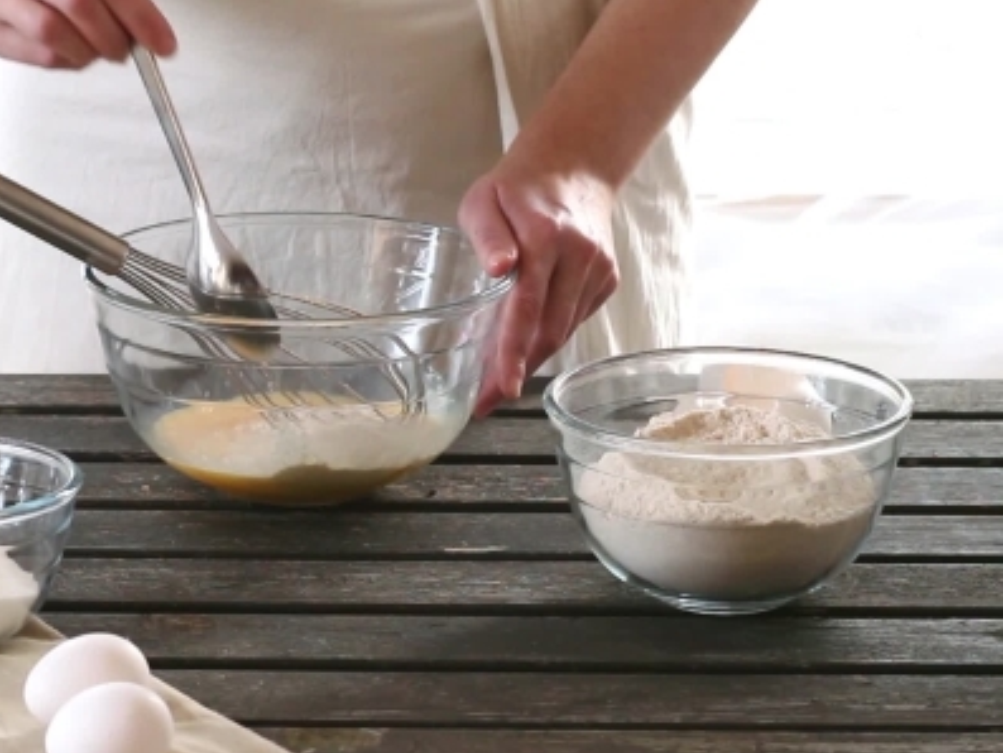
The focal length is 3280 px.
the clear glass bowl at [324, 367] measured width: 19 cm
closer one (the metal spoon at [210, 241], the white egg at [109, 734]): the white egg
